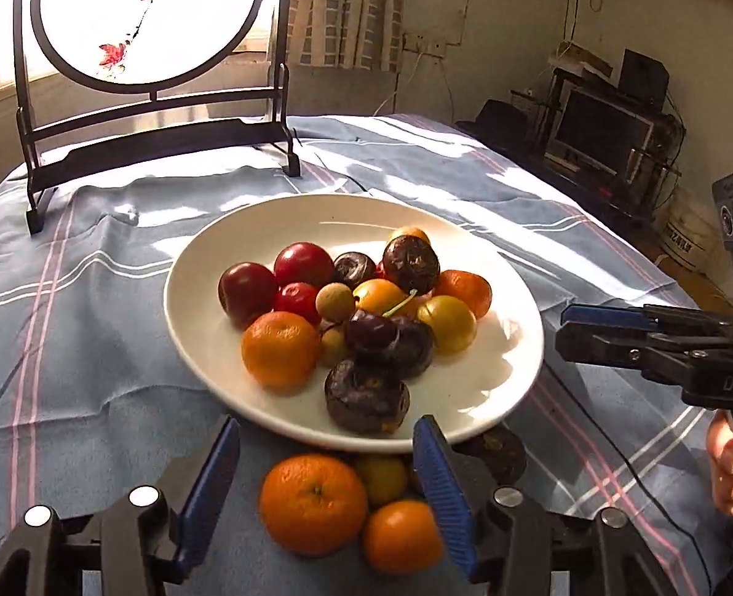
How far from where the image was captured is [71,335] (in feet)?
0.661

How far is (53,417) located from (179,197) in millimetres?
299

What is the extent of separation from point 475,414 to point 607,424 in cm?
12.4

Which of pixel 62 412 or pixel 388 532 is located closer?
pixel 388 532

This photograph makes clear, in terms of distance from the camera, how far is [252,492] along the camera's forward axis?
0.156 meters

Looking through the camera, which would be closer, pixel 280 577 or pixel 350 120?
pixel 280 577

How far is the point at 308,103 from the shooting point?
110.8 cm

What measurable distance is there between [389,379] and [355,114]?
1212mm

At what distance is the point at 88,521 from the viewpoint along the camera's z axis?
0.058m

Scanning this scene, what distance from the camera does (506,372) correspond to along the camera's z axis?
0.225m

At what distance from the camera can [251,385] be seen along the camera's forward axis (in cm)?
19.6

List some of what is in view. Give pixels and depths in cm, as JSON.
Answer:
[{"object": "tablecloth", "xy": [23, 357], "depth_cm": 17.8}, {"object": "yellow fruit", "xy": [380, 478], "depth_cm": 15.5}]

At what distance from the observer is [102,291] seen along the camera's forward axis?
0.734ft

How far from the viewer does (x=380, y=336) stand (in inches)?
7.55

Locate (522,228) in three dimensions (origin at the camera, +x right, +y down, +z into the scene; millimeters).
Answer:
(203, -92, 457)

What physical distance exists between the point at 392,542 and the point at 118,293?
24.4 centimetres

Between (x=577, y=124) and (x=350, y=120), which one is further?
(x=577, y=124)

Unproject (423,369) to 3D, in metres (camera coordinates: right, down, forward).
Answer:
(0.033, 0.041, 0.213)
